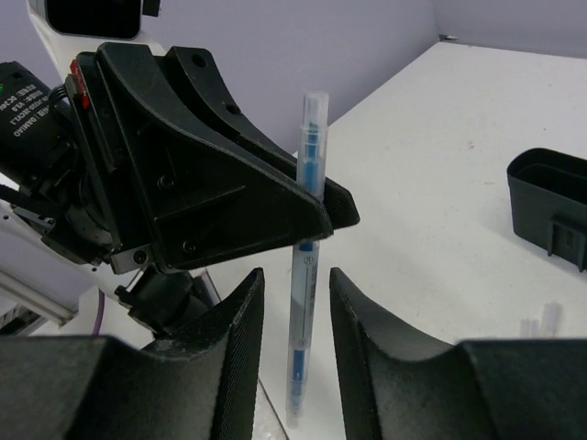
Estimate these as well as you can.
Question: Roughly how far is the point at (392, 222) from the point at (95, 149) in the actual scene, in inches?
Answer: 17.4 inches

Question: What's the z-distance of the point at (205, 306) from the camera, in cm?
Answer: 53.5 centimetres

